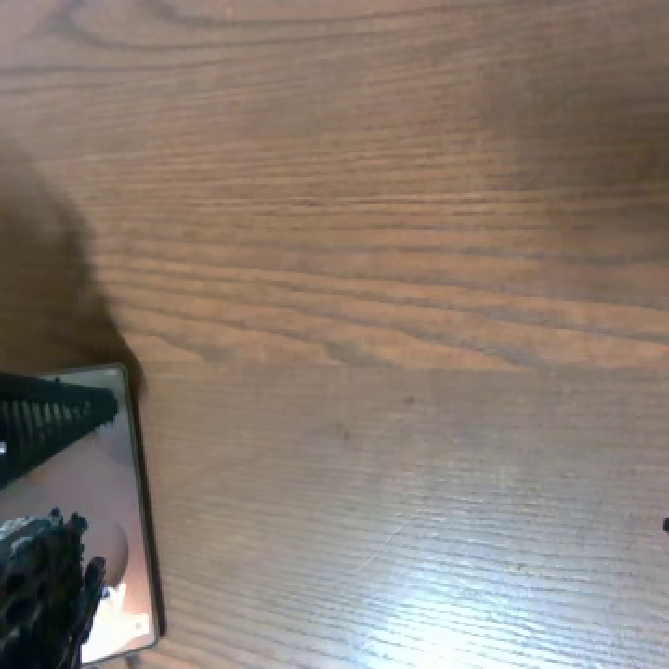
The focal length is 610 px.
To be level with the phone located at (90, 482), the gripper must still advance 8.5 in.
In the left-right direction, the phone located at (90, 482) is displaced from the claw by 6.4 in left.
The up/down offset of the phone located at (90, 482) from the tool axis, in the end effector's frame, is 6.3 in down.
